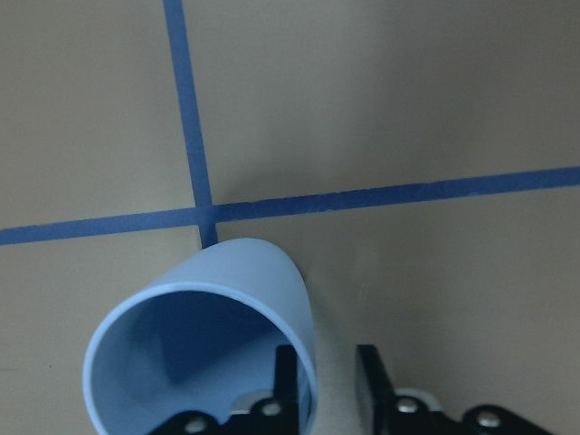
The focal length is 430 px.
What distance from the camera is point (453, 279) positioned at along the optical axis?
0.232 meters

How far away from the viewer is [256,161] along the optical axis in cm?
22.8

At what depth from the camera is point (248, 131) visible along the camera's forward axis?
0.738 ft

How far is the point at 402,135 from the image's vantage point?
0.717 ft

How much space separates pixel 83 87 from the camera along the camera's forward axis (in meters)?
0.227

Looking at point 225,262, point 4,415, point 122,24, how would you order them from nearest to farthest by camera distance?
point 225,262 → point 122,24 → point 4,415

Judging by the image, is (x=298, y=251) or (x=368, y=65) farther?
(x=298, y=251)

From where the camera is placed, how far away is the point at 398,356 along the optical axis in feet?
0.798

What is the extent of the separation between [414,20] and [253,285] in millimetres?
152

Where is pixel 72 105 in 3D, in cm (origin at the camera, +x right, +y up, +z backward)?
(-11.7, 6.0, -22.9)

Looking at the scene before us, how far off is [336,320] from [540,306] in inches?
4.36

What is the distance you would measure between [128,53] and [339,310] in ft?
0.586

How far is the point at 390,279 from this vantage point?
23.5 centimetres

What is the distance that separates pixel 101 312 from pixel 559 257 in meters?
0.259

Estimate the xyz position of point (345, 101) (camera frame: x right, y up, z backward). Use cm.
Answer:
(2.8, 5.9, -21.8)

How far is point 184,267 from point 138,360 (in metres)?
0.041

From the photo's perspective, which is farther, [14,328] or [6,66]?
[14,328]

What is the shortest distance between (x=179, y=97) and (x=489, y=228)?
178 millimetres

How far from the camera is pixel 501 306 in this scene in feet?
0.762

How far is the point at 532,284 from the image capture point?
0.749 feet

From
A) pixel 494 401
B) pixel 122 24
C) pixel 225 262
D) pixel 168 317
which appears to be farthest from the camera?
pixel 494 401

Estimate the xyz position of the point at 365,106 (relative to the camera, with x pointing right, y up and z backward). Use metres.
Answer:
(0.039, 0.056, -0.217)
